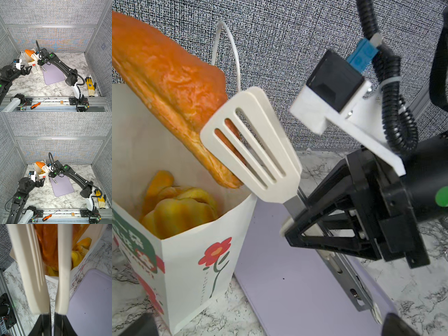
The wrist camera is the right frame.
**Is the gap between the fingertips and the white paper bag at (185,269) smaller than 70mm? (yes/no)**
No.

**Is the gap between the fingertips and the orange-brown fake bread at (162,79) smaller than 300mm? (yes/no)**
Yes.

